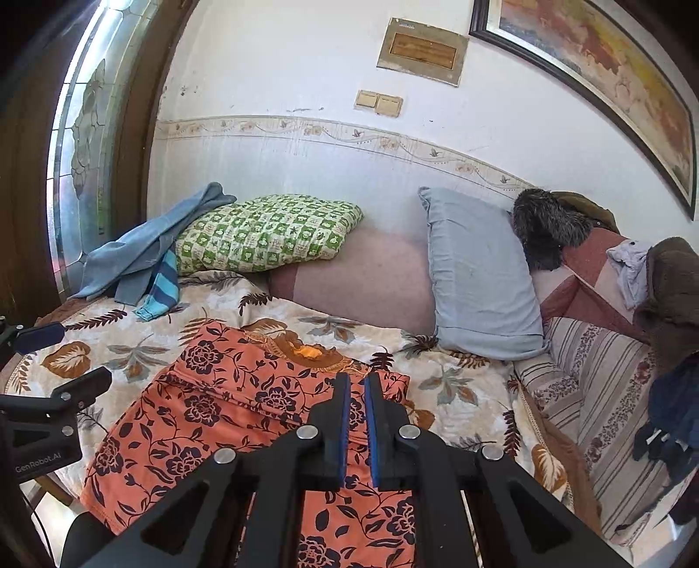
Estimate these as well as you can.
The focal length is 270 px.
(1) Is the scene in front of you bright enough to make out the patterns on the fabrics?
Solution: Yes, the scene is well lit and the fabric patterns are easy to make out.
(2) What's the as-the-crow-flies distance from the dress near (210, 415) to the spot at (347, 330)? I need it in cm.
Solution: ~41.9 cm.
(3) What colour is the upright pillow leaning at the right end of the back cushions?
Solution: The upright pillow is light blue-grey.
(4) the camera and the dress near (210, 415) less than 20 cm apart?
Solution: Nope.
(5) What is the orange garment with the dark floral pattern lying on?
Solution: It is lying on a cream cloth with a leaf pattern.
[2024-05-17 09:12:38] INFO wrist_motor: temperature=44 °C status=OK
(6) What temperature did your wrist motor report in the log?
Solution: The wrist motor reported a temperature of 44 °C.
